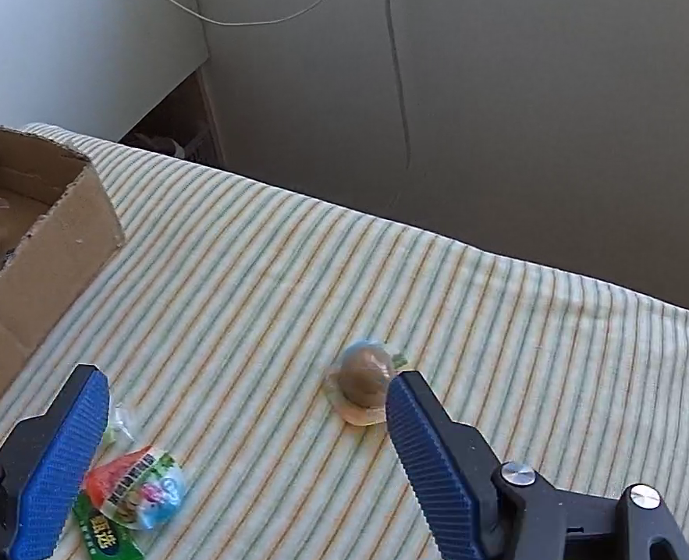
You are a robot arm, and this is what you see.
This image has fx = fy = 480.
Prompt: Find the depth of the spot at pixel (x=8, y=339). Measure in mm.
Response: 205

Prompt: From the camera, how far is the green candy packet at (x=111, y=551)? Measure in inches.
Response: 6.7

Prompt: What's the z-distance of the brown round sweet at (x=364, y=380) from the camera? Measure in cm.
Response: 21.7

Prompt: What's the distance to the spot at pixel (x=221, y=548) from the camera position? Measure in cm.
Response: 18.2

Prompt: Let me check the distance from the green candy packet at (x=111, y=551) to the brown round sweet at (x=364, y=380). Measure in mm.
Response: 140

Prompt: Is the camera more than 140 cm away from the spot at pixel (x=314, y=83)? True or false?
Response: False

